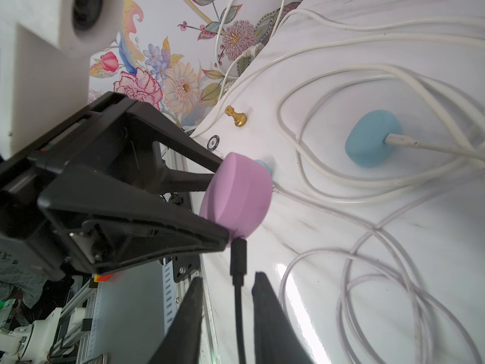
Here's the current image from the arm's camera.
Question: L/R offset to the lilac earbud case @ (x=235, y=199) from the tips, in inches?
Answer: right: 0.2

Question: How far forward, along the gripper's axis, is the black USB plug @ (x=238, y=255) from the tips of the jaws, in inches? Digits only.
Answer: 0.3

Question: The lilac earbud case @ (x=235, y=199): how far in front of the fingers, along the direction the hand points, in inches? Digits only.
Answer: 0.6

